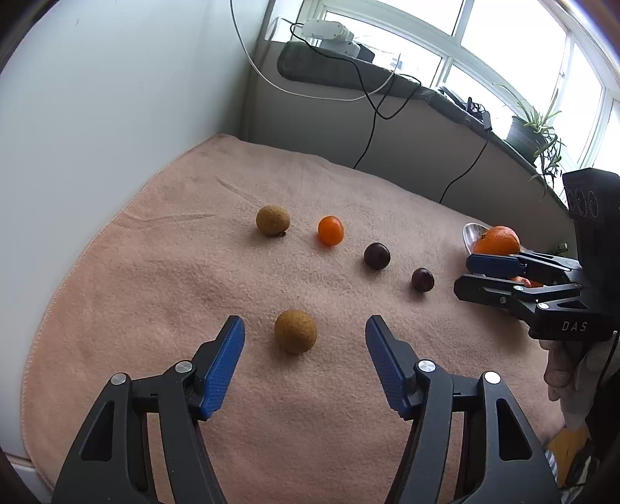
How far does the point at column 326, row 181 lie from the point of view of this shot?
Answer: 30.6 centimetres
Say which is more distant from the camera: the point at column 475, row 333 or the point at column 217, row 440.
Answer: The point at column 475, row 333
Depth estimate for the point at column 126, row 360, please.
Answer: 10.1 centimetres
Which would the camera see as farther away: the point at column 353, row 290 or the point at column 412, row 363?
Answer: The point at column 353, row 290
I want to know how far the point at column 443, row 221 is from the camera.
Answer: 33.4 centimetres
